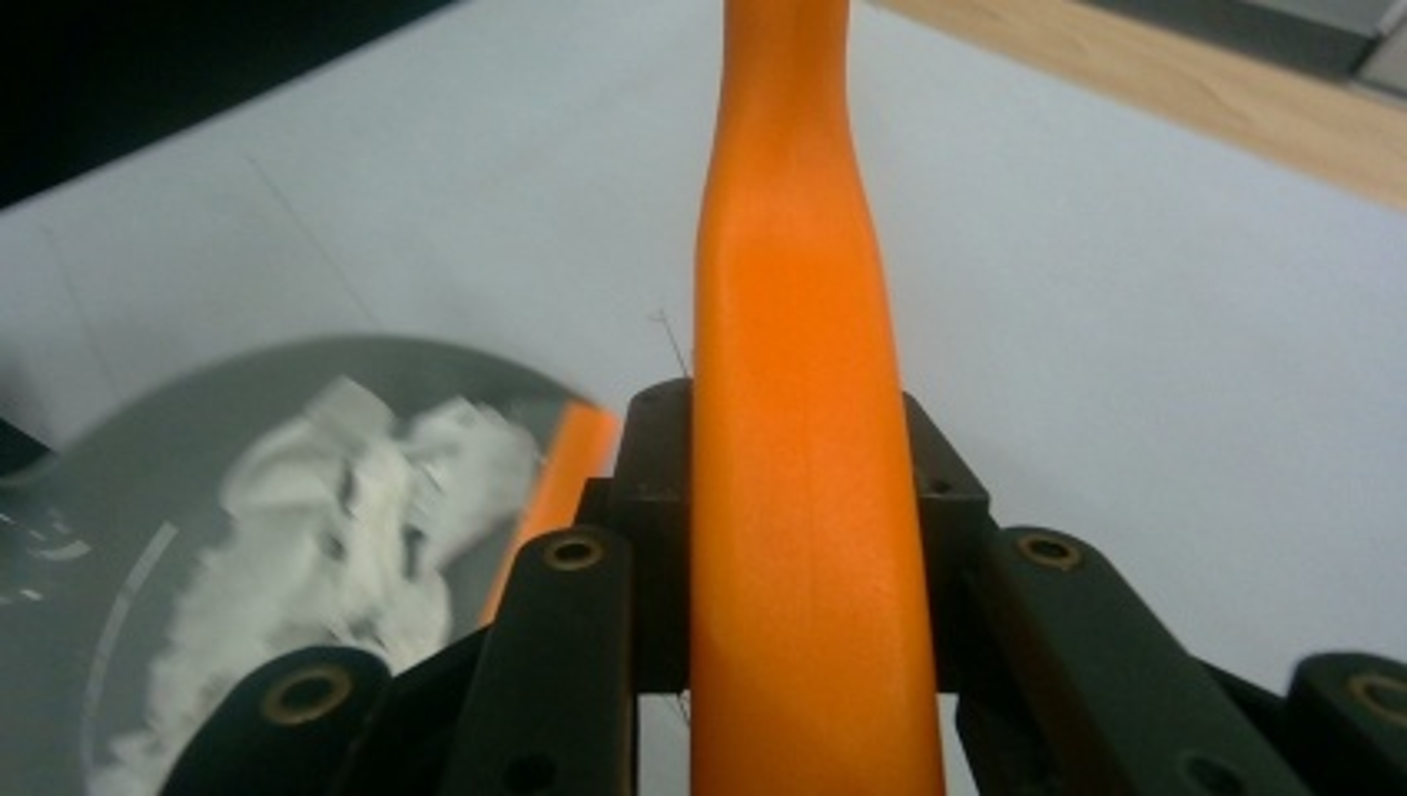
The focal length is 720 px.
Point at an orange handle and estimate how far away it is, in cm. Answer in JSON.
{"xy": [814, 655], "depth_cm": 6.7}
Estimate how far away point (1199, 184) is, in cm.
27.7
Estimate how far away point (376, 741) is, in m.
0.056
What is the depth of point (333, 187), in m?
0.334
